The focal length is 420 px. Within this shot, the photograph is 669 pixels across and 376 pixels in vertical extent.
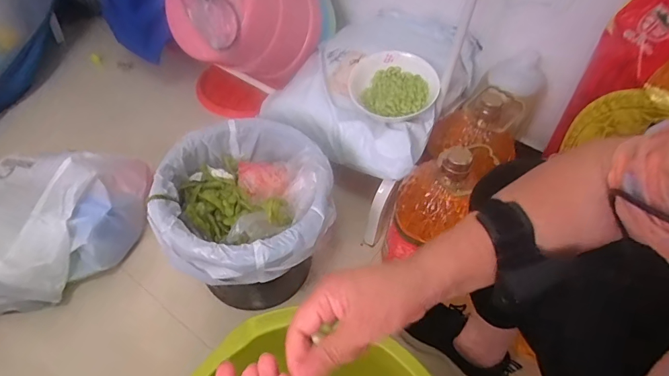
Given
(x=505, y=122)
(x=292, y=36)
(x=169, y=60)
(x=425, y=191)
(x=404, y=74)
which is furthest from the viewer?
(x=169, y=60)

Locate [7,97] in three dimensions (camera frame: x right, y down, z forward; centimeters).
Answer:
(-94.4, -26.0, 121.0)

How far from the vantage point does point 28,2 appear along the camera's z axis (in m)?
1.230

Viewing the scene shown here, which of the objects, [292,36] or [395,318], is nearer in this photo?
[395,318]

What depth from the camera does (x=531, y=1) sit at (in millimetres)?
982

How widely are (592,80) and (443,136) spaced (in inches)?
10.86

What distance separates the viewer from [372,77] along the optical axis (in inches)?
35.82

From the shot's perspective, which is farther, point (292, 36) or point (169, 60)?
point (169, 60)

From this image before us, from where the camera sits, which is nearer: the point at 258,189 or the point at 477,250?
the point at 477,250

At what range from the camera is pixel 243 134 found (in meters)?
0.779

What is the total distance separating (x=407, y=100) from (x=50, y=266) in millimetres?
736

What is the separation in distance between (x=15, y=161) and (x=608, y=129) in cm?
105.7

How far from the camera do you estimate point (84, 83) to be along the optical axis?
4.380ft

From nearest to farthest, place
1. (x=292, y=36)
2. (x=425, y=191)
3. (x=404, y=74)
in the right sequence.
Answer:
(x=425, y=191)
(x=404, y=74)
(x=292, y=36)

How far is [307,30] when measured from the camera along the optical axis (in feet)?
3.293

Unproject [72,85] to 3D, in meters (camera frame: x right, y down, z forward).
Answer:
(-0.828, -0.324, 1.324)

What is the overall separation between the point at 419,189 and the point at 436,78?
30.6 centimetres

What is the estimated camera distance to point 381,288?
314mm

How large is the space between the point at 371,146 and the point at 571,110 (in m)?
0.371

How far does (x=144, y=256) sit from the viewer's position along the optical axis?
871 millimetres

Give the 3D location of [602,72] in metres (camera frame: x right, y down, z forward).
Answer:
(0.435, -0.188, 0.672)

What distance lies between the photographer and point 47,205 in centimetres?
76.8

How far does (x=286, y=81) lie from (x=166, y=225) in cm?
59.1
